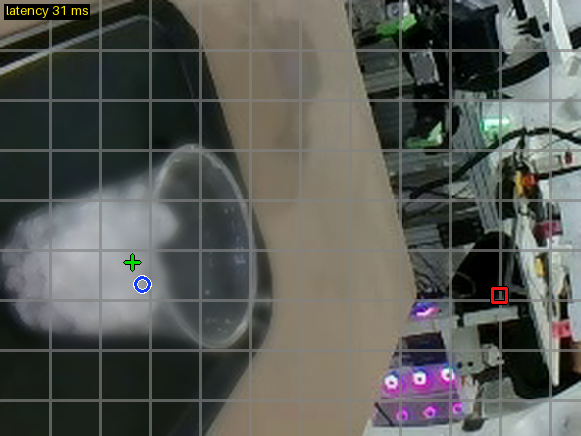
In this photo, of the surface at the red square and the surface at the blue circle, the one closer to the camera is the surface at the blue circle.
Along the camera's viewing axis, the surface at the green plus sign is 34.6 cm out.
